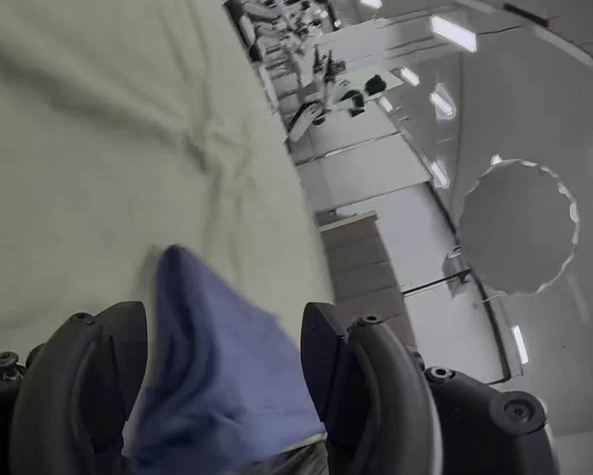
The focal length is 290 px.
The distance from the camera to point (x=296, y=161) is 399.6 cm.
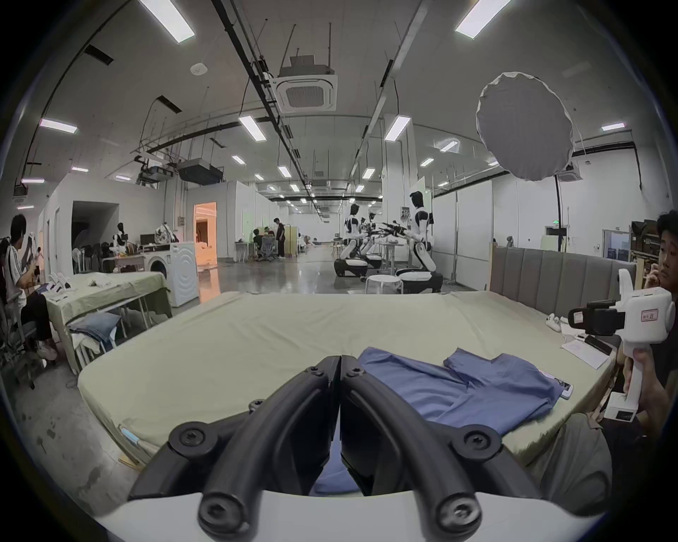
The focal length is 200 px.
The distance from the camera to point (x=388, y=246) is 466.5 cm.
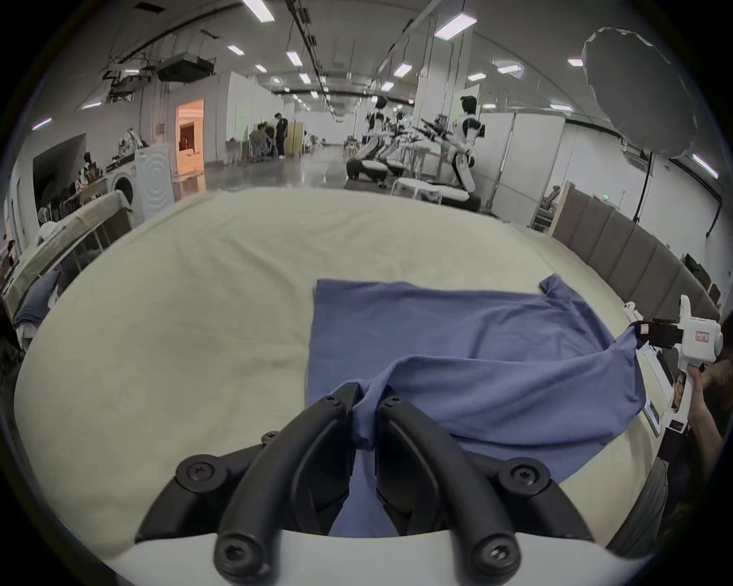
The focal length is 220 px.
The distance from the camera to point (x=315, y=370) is 19.9 cm.
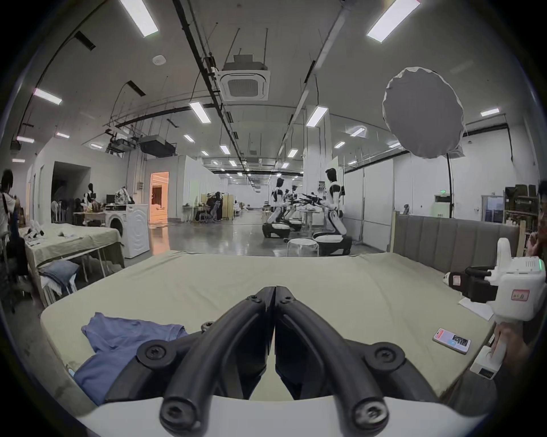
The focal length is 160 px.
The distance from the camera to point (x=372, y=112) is 531.5 cm.
